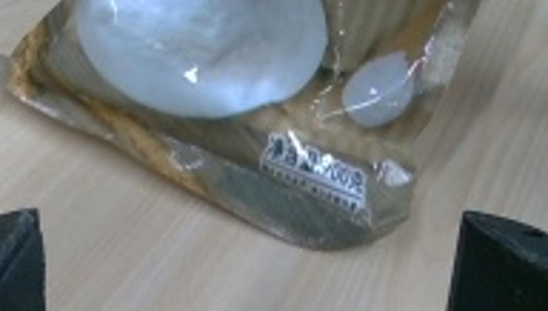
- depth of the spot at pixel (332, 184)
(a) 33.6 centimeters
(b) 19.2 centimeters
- (b) 19.2 centimeters
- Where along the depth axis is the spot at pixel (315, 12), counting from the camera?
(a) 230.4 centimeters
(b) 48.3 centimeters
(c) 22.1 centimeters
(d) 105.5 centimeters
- (c) 22.1 centimeters
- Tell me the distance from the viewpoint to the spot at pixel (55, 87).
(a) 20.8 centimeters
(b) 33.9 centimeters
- (a) 20.8 centimeters
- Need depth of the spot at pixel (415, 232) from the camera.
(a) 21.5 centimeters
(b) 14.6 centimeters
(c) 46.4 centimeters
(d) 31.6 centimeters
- (a) 21.5 centimeters
